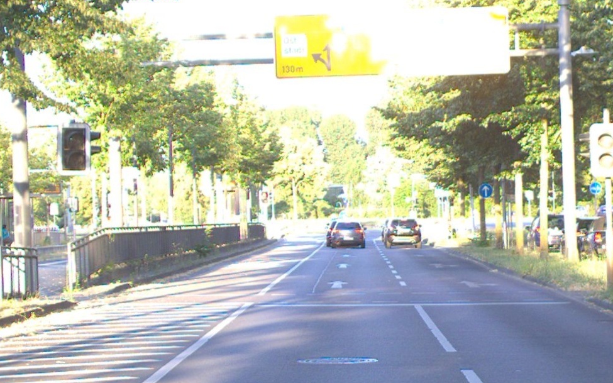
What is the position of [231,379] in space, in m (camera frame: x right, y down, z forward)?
(-0.70, 1.72, 19.88)

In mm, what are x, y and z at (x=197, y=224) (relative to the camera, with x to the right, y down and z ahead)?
(-3466, 1056, 68428)

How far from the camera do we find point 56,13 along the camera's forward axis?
33.1 metres

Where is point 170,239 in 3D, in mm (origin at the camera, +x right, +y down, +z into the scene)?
(-3728, 1316, 59466)

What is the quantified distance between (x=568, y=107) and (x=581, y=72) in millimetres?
1115

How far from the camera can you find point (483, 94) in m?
64.9

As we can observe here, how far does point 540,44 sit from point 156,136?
11.7 meters

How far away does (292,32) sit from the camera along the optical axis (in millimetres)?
58363

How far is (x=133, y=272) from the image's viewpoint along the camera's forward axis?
4893 centimetres

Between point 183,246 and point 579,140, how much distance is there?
40.0 ft

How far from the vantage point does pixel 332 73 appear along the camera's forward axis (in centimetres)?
5879

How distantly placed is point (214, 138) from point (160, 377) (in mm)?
53813

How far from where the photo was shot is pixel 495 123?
7623 centimetres

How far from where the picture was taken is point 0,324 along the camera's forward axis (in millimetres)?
28548

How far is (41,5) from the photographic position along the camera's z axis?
32.9 meters

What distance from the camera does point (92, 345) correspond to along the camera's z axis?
25.8 m
